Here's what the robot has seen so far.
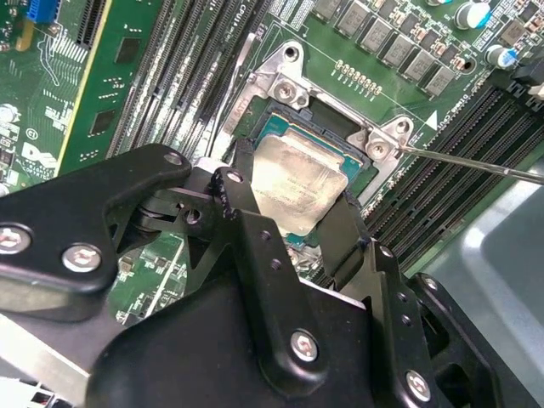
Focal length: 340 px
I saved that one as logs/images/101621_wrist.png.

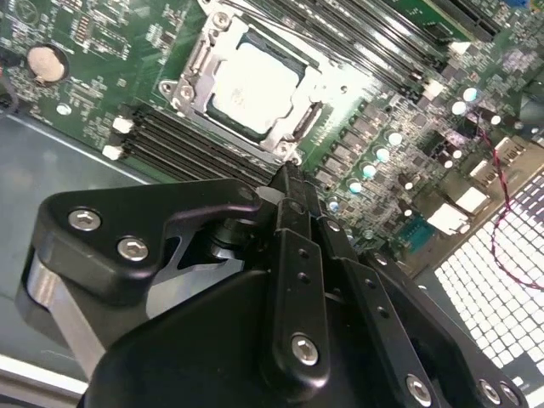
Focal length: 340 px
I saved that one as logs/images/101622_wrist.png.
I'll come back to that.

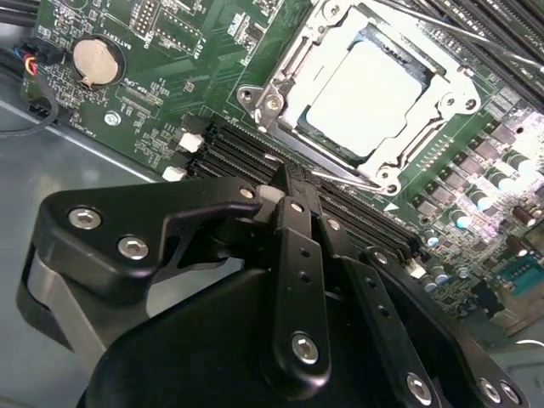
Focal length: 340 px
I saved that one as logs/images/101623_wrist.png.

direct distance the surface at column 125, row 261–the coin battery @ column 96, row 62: 12.4 centimeters
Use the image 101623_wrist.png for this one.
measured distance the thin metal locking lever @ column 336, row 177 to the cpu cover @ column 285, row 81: 6.0 centimeters
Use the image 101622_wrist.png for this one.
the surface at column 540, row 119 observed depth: 20.1 centimeters
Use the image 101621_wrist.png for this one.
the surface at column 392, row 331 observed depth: 7.8 centimeters
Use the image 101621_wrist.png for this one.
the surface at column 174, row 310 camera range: 6.4 centimeters
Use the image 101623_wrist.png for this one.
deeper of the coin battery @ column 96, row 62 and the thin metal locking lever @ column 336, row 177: the thin metal locking lever
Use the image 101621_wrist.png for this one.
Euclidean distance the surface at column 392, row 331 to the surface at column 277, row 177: 8.1 centimeters
